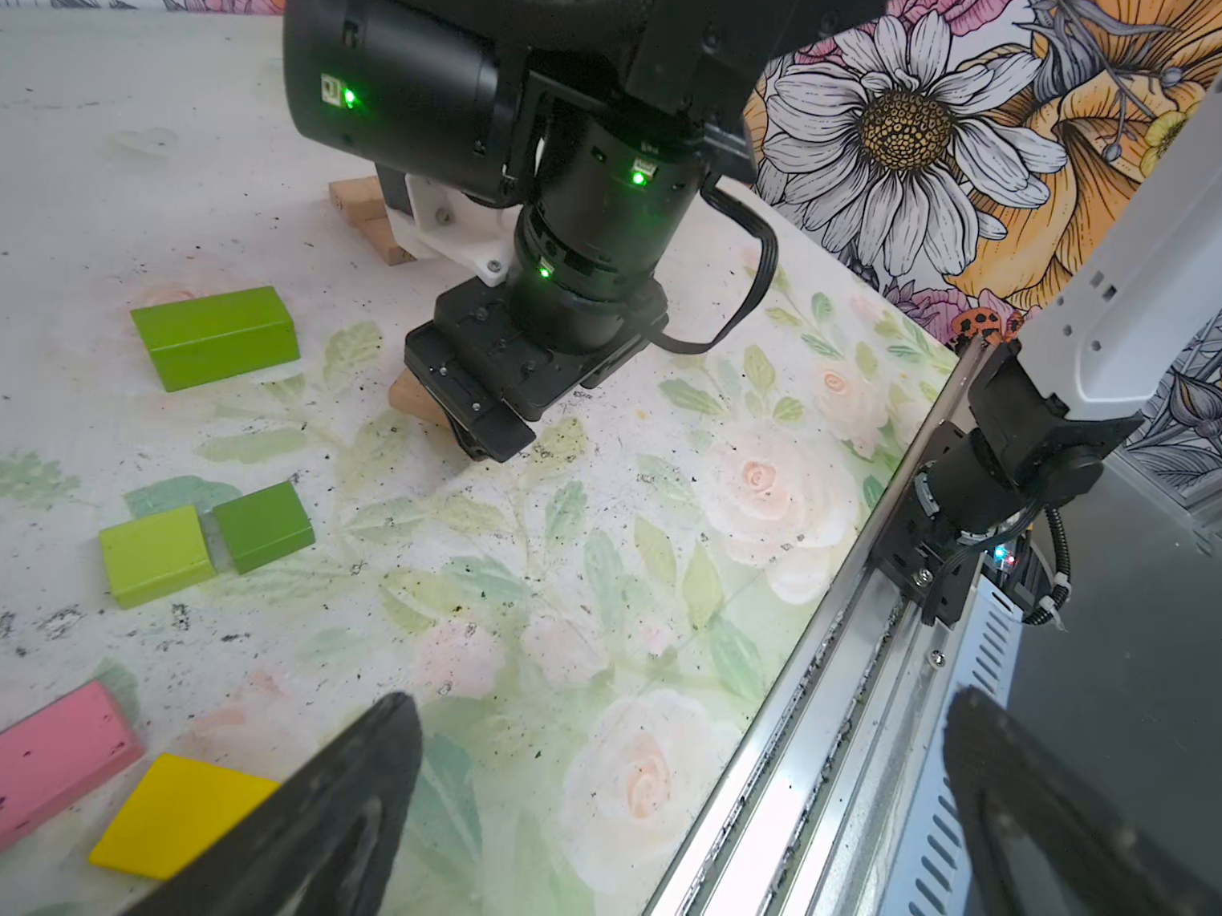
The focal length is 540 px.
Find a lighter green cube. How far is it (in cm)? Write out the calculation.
Location: (152, 549)
Opposite edges: (143, 517), (167, 593)
Apparent size = sqrt((167 - 143)^2 + (593 - 517)^2) = 80 px
True size: about 3.2 cm
Depth = focal length * true size / apparent size = 540 * 3.2 / 80 = 21.6 cm
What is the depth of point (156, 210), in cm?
34.2
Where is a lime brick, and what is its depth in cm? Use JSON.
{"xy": [221, 336], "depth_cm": 27.7}
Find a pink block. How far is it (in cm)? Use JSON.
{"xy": [50, 757], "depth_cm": 18.2}
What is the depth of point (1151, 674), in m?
0.422
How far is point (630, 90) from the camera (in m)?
0.148
